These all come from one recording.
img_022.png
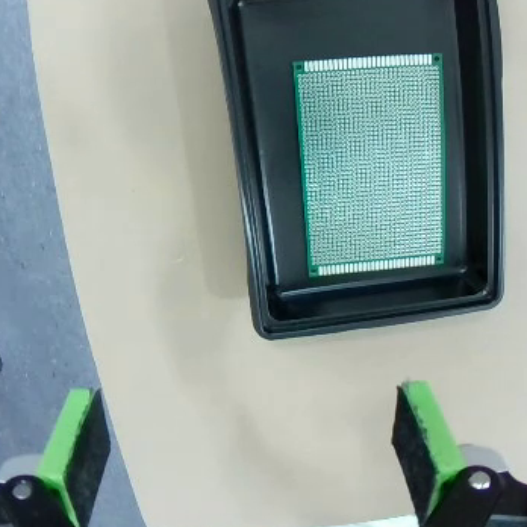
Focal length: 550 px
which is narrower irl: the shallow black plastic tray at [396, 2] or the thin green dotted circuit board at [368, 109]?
The thin green dotted circuit board
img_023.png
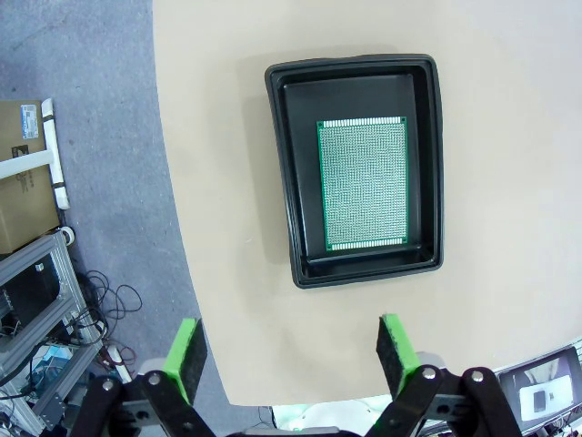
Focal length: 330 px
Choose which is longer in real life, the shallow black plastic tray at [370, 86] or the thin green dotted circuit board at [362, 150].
The shallow black plastic tray
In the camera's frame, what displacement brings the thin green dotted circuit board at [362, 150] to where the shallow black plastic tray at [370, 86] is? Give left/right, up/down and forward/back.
0.005 meters to the right; 0.054 meters up; 0.020 meters back
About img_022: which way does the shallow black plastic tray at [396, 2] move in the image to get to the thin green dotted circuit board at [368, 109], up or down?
Down
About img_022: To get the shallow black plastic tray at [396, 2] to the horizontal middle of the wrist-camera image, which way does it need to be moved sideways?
Left
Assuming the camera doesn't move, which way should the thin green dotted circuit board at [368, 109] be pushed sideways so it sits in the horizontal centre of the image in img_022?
Left
